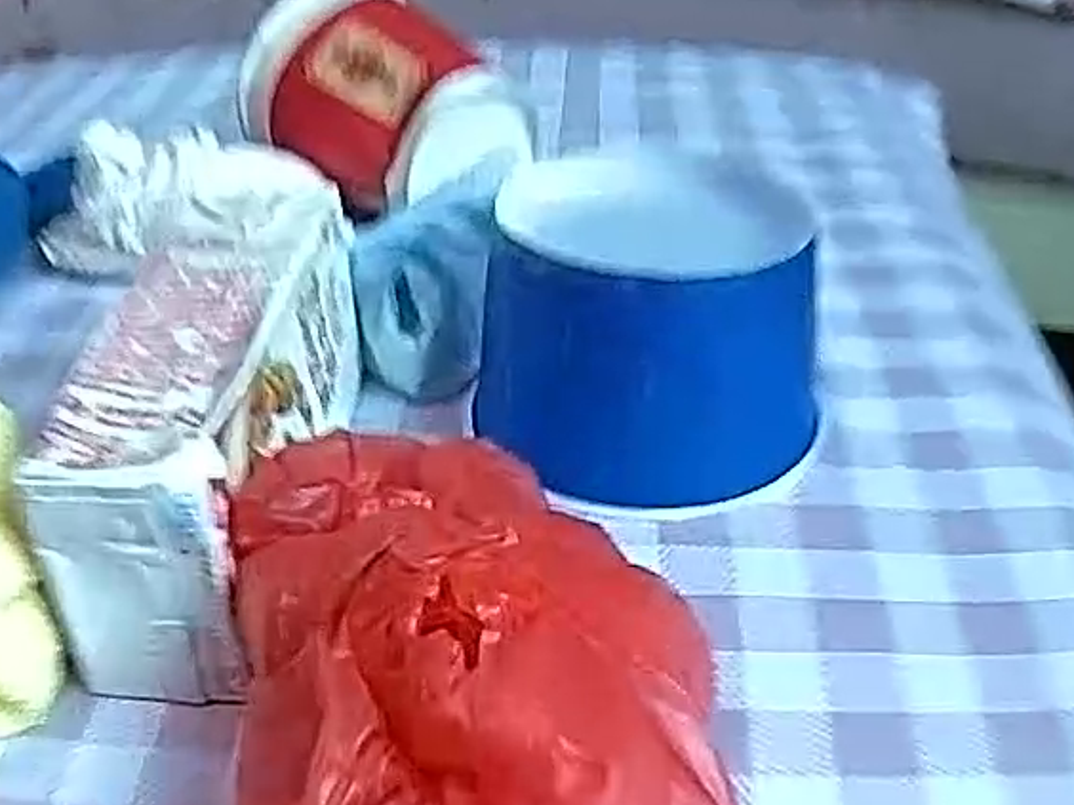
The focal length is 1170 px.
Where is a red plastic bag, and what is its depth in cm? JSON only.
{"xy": [480, 790], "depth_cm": 14.0}
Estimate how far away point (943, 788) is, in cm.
18.4
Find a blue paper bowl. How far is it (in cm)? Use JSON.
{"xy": [650, 284], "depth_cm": 21.5}
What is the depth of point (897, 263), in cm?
32.7
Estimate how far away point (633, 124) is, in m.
0.413
